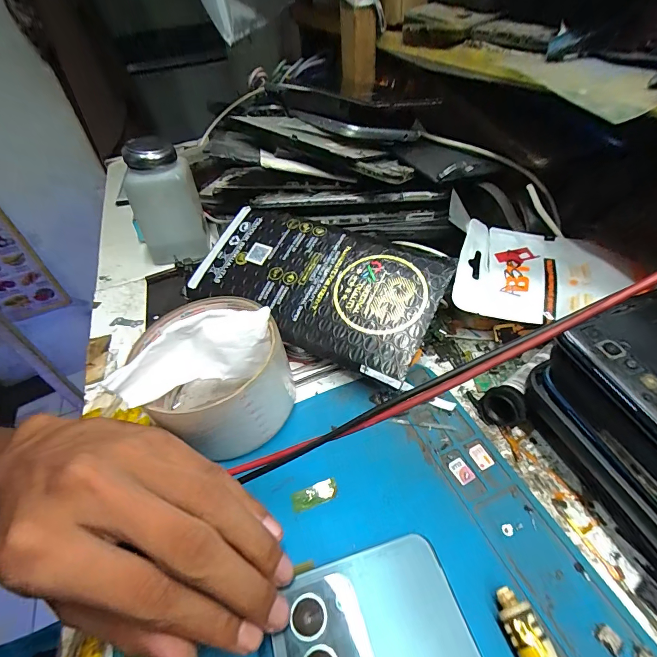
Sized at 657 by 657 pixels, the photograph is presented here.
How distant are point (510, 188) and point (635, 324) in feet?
0.46

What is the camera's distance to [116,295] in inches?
12.74

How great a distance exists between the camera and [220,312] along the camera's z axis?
0.19 metres

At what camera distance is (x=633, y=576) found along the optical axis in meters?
0.16

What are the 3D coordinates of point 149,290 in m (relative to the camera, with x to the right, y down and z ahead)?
(-0.162, -0.034, 0.328)

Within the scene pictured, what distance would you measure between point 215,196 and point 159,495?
31.0 cm

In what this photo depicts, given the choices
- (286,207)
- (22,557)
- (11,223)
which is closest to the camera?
(22,557)

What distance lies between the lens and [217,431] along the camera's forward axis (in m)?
0.18

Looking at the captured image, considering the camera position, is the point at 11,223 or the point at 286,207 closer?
the point at 286,207

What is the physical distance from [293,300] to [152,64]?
224.0 cm

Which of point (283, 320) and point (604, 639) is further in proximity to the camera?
point (283, 320)

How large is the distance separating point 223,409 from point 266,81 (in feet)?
1.41

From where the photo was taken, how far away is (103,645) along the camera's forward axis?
0.15m

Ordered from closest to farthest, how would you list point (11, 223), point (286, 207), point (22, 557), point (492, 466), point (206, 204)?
point (22, 557), point (492, 466), point (286, 207), point (206, 204), point (11, 223)

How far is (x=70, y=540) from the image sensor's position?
12.0 centimetres

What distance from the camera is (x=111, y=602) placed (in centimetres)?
11.6

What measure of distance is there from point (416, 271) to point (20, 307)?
1555 mm

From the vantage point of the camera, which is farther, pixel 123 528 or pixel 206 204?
pixel 206 204

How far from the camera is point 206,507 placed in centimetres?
13.6

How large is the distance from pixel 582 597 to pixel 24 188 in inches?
59.58

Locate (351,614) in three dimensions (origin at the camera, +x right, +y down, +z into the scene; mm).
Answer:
(9, 116, 147)

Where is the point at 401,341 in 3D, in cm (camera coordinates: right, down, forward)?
(4.2, 0.7, 20.8)

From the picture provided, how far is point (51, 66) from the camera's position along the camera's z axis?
1009 millimetres
